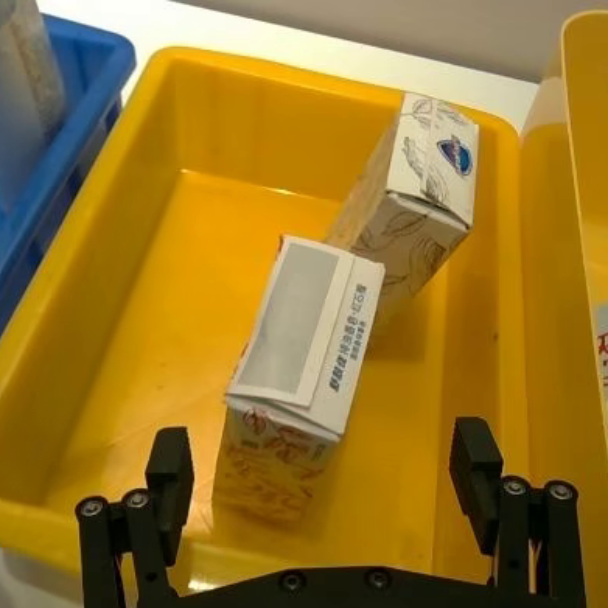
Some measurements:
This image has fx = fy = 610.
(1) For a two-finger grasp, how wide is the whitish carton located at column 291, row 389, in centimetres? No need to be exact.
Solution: Probably around 3 centimetres.
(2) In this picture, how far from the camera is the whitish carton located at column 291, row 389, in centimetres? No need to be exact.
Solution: 16 centimetres.
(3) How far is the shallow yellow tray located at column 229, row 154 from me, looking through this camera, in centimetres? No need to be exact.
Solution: Roughly 33 centimetres.
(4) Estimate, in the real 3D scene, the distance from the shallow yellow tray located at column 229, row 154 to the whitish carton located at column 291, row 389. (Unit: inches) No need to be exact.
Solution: Just about 8 inches.
